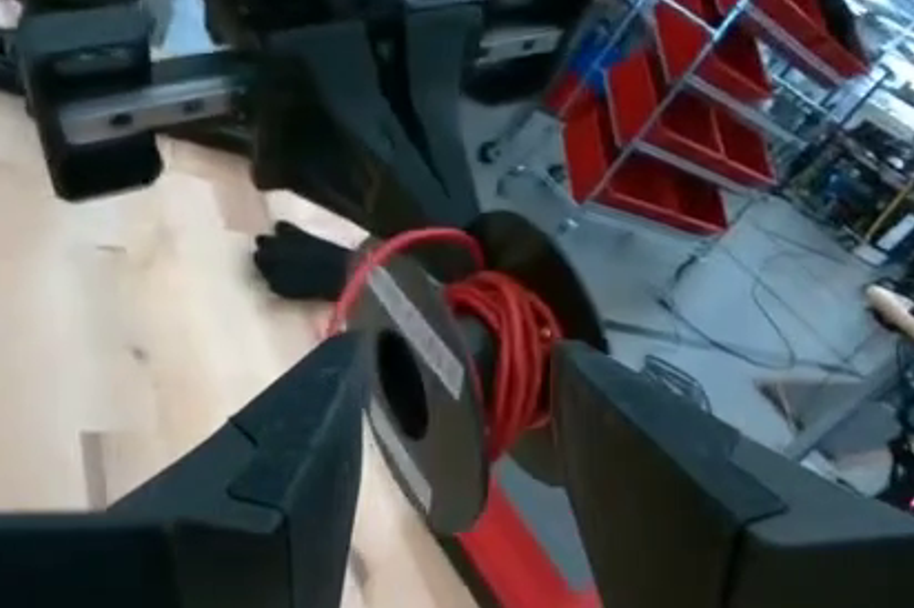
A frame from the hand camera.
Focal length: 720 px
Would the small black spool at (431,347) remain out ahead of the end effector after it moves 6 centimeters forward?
nope
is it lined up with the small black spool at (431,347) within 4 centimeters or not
yep
